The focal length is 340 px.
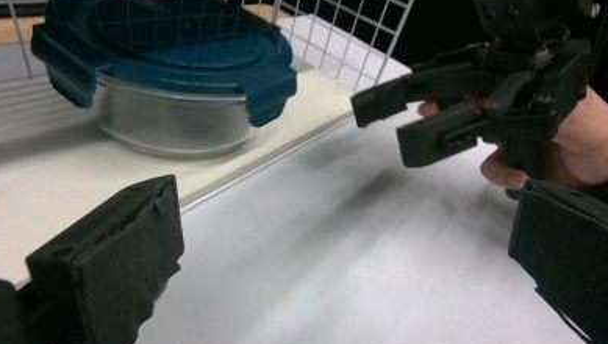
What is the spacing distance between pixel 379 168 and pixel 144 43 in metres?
0.209

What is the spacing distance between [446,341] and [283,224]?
0.124 metres

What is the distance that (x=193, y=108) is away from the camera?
196 mm

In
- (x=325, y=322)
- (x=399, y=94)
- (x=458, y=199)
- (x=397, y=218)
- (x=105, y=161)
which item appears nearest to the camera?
(x=325, y=322)

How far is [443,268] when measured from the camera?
24.2 cm

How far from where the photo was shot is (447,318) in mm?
212

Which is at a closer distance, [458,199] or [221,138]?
[221,138]

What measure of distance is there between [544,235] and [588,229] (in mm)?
10

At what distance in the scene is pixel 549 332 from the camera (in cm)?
22.5

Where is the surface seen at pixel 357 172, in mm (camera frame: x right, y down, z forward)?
(47, 1, 298)

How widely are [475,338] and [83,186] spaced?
9.97 inches

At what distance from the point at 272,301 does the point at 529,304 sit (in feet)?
0.622

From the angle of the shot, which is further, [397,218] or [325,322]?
[397,218]

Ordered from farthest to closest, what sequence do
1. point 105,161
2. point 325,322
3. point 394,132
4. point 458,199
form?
point 394,132 > point 458,199 > point 105,161 > point 325,322

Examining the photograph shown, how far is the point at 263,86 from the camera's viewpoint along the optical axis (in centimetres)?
20.5

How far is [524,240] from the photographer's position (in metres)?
0.081

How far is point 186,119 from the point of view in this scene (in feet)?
0.662

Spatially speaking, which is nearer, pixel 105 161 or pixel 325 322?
pixel 325 322

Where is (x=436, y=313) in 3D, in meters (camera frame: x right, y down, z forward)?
(0.085, 0.091, 0.212)

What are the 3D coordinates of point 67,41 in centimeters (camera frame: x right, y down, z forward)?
(-12.6, -7.0, 18.3)

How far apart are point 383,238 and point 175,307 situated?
147 millimetres

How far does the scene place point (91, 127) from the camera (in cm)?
23.0

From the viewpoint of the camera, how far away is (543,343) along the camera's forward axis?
21.7cm
